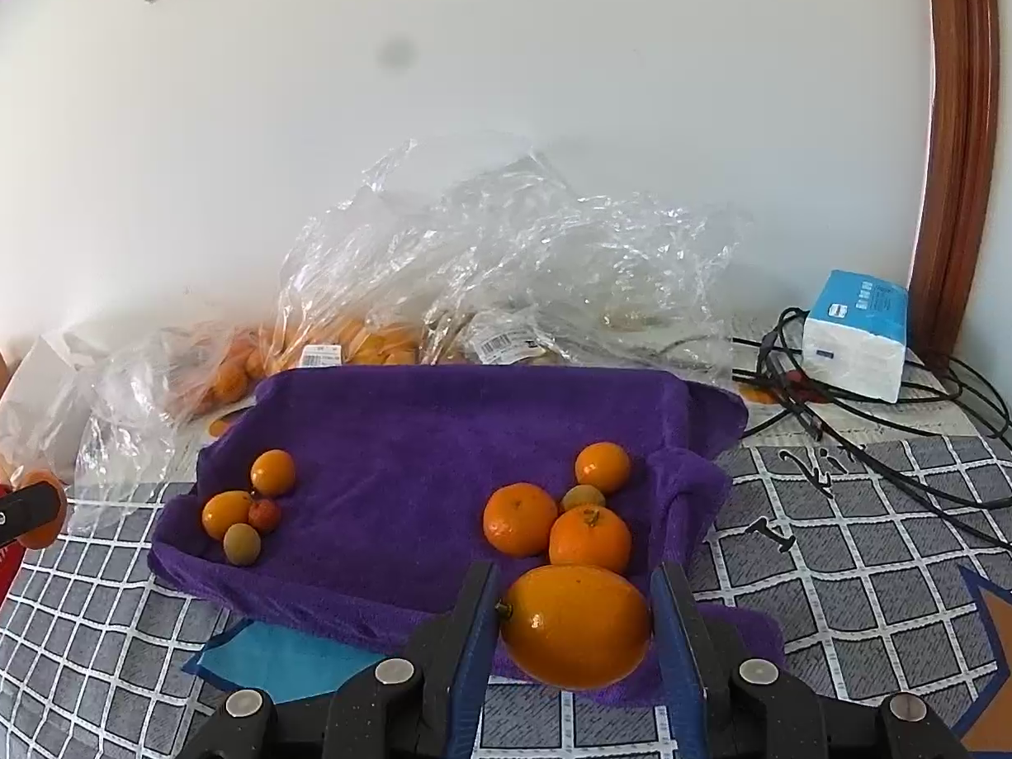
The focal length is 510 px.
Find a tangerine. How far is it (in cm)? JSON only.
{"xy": [587, 533], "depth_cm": 24.3}
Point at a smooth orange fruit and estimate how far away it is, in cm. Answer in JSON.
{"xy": [577, 623], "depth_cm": 10.6}
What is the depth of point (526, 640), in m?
0.108
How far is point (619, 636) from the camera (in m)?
0.107
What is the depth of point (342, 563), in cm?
27.3
